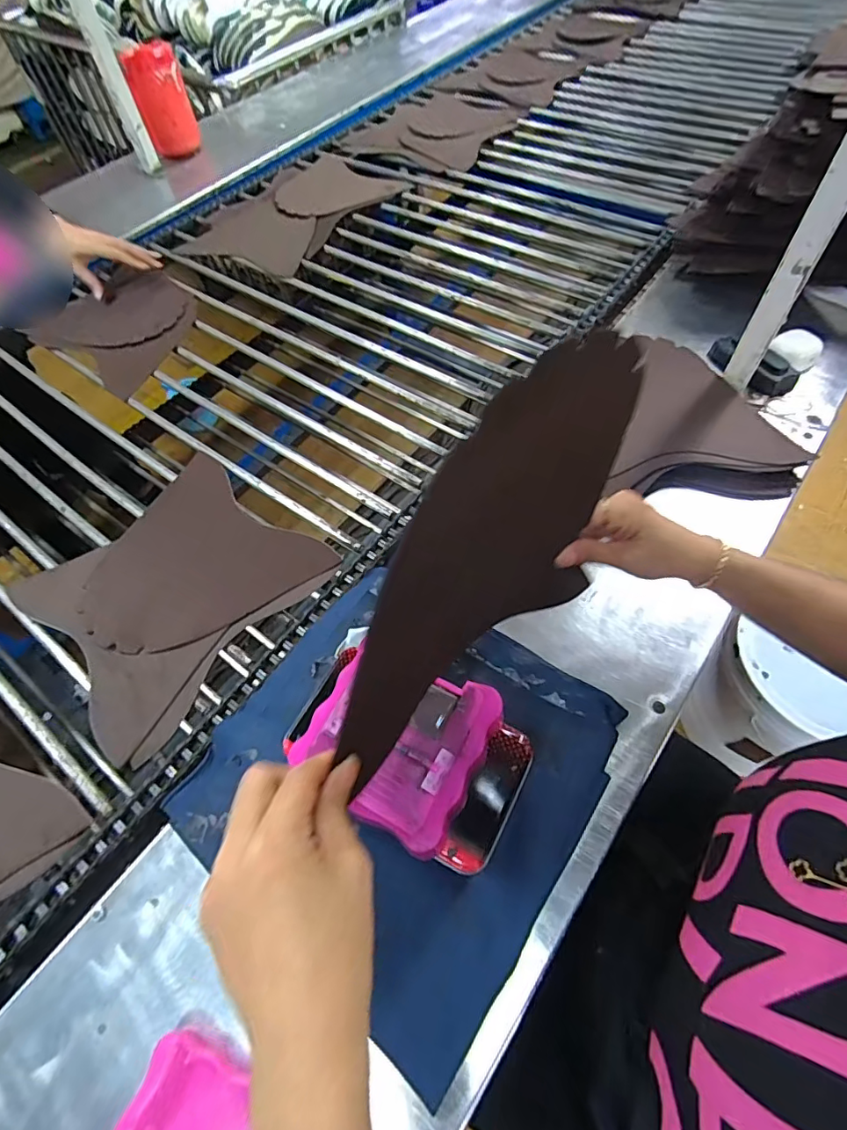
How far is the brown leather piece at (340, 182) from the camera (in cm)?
104.9
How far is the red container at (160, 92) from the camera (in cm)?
110.0
